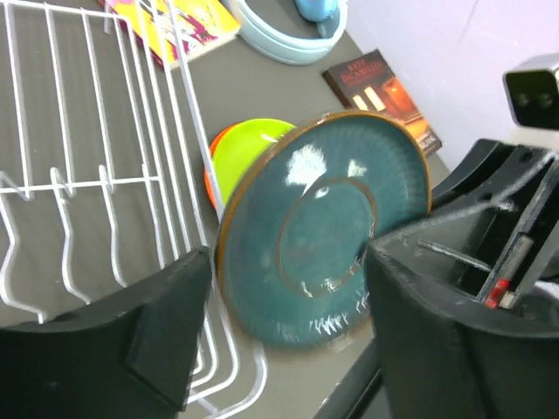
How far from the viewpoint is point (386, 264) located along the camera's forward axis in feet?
0.382

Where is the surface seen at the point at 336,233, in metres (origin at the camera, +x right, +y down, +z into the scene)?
(0.031, 0.014, 0.202)

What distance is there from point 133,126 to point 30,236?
0.458 feet

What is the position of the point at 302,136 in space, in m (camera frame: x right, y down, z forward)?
(0.009, -0.036, 0.166)

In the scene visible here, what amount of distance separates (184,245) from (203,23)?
0.928 ft

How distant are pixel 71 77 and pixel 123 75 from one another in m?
0.049

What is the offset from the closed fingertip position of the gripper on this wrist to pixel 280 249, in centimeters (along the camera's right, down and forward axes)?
(-0.3, 0.3, 4.0)

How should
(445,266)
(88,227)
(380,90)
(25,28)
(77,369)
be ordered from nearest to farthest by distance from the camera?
1. (77,369)
2. (445,266)
3. (88,227)
4. (25,28)
5. (380,90)

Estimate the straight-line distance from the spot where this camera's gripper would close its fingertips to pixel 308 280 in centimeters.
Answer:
6.2

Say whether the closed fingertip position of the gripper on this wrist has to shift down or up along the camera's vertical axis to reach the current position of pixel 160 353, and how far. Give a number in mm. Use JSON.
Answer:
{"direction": "down", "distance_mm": 19}

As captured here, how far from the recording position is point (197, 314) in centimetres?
12.3

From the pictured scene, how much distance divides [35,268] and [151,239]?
0.298 ft

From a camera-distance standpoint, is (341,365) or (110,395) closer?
(110,395)

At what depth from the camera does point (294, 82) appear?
0.481 m

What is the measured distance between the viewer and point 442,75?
55.2cm

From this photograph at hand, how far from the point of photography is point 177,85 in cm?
38.8

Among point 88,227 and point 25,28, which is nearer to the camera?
point 88,227

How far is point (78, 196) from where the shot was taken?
29.9cm

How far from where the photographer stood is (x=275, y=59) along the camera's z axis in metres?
0.475

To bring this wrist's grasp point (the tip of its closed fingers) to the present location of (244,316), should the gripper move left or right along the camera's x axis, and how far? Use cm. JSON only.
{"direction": "left", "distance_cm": 2.2}

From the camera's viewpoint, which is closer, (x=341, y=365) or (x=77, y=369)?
(x=77, y=369)

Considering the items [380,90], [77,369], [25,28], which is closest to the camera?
[77,369]

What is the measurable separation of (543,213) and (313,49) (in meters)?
0.373

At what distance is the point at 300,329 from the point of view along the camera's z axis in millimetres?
199

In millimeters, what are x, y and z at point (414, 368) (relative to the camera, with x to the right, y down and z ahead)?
(32, 39, 84)

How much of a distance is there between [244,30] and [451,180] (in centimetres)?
34.6

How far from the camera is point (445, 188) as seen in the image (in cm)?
23.3
